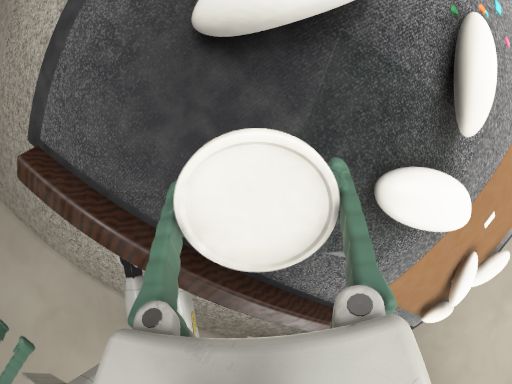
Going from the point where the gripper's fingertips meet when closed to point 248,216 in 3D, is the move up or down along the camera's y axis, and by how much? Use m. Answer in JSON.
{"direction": "down", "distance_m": 0.019}

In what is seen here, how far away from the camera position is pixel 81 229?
0.299m

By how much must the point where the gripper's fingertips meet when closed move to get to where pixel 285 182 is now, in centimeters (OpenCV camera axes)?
(1.6, -0.1, -5.5)

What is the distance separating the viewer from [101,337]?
4.143 feet

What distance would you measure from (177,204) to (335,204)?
0.096 m

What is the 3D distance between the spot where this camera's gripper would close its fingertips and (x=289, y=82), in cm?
16.5

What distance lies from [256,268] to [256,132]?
0.099 meters

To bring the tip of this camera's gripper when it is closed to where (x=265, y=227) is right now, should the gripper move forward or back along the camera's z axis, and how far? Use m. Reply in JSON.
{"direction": "back", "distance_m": 0.039}

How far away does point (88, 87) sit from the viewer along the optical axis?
241 millimetres

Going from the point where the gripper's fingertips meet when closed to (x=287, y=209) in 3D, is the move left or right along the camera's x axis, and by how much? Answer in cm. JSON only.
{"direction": "right", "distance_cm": 1.8}

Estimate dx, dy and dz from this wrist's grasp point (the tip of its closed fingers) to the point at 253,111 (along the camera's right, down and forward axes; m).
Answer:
(-0.004, -0.102, 0.099)

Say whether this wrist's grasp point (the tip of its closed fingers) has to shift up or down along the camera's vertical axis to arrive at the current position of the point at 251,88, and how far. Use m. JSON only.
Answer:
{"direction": "up", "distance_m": 0.129}

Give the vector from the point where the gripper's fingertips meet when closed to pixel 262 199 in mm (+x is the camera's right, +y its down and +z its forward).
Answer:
(3, 9, -49)

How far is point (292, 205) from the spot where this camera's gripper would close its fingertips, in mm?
53

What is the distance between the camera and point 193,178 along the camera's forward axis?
0.398 ft

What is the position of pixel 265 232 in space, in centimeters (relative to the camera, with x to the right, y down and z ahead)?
(0.6, 2.6, 14.0)

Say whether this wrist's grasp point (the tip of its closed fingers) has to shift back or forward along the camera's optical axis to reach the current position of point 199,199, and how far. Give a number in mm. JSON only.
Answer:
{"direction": "back", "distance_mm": 48}

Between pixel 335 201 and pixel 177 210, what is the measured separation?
9.7cm

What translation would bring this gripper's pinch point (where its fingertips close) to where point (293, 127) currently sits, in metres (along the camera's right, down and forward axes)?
(0.050, -0.084, 0.110)

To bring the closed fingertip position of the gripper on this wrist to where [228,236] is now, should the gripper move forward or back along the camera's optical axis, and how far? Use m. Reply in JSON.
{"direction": "back", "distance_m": 0.035}
